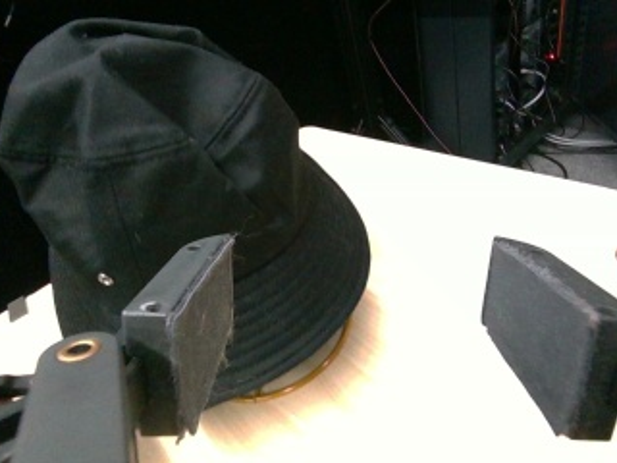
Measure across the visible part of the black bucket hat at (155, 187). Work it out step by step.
Physical size ≈ 23.4 cm
Edge pixels: (54, 31), (276, 375)
Apparent size = √((276 - 54)² + (375 - 31)²) = 409 px
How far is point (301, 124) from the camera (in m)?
1.532
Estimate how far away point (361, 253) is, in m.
0.322
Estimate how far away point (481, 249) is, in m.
0.388
